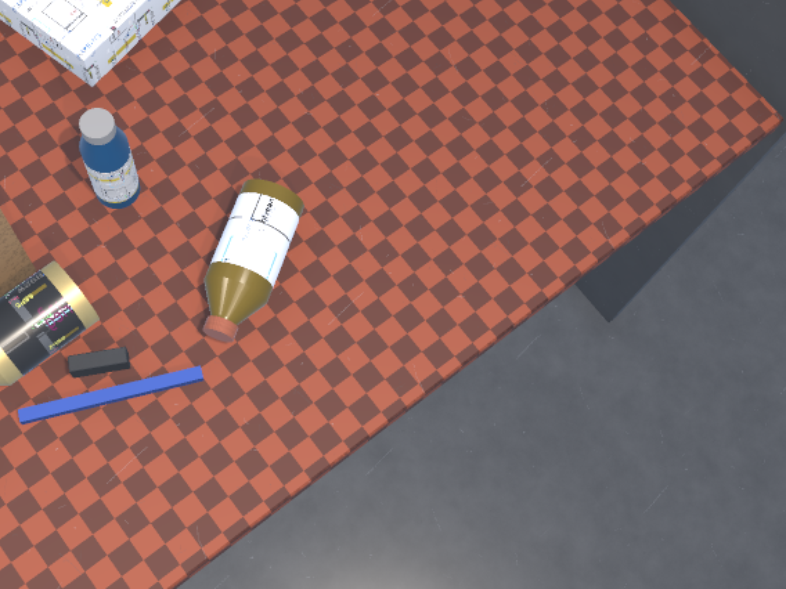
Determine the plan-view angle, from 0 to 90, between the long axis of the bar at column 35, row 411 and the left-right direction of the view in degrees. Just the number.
16

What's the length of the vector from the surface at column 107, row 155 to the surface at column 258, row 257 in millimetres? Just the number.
162

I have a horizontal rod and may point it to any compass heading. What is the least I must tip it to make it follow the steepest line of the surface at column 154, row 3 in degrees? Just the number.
89

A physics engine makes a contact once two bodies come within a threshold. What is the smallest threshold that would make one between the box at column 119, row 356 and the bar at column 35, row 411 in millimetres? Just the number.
16

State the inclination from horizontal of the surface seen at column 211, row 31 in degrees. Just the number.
0

